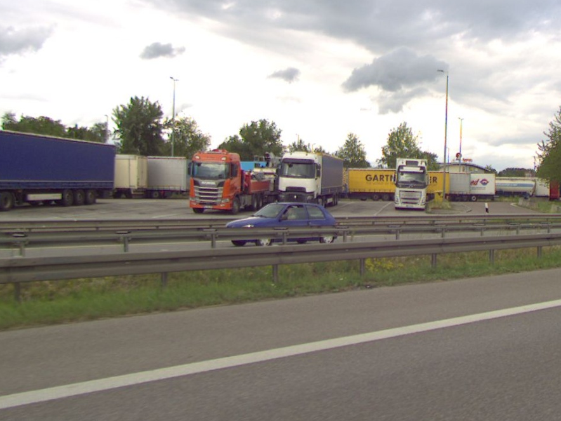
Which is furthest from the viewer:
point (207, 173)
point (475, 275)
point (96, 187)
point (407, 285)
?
point (96, 187)

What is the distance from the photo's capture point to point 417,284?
11064 millimetres

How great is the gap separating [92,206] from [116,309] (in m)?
32.8

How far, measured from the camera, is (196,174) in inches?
1428

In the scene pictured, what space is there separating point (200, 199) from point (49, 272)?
91.7 ft

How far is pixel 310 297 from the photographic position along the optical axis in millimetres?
9540

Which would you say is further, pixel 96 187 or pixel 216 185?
pixel 96 187

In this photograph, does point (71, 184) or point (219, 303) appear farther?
point (71, 184)

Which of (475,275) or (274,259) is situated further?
(475,275)

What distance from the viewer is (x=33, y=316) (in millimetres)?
7903

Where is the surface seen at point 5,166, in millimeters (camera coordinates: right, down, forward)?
(-13745, -2140, 33365)

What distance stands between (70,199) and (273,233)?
26.8m

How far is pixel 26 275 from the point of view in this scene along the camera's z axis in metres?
8.20

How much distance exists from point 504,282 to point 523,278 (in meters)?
0.80

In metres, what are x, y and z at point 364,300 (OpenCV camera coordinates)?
(1.26, 1.29, 9.26)

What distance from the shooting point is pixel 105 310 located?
826 centimetres

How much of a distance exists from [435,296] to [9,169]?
95.8 feet

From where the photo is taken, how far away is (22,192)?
35.9m

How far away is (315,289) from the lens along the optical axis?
10.3 metres

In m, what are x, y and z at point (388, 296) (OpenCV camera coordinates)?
(1.69, 1.30, 9.74)

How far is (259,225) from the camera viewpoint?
619 inches

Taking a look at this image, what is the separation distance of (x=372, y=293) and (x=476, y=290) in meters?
1.84

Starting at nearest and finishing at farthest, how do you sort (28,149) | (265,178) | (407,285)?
(407,285) → (28,149) → (265,178)
